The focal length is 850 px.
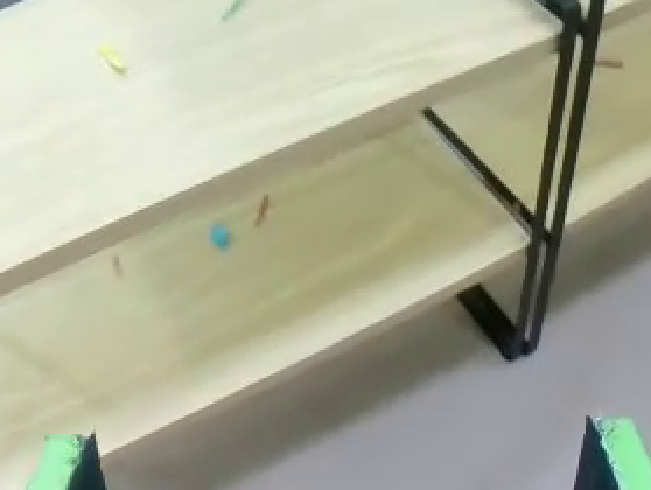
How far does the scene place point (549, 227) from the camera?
1.811ft

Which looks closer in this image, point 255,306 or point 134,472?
point 255,306

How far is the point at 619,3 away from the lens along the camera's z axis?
426mm

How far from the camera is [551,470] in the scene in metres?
0.624

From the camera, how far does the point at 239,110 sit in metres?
0.398

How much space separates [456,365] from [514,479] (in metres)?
0.109

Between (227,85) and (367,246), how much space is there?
0.195 m

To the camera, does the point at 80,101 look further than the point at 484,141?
No

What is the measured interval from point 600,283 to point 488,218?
0.662 ft

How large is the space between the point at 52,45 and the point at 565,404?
0.470m

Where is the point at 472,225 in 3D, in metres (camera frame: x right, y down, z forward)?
(0.100, -0.013, 0.573)

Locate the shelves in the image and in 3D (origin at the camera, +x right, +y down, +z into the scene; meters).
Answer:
(278, 96), at (-0.022, -0.071, 0.401)

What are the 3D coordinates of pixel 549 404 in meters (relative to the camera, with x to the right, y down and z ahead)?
(0.179, 0.129, 0.657)

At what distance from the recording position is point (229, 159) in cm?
37.8

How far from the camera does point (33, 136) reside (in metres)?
0.400

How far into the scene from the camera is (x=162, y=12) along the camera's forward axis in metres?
0.450

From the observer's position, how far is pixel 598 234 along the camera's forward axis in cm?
75.2

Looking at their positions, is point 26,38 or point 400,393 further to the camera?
point 400,393
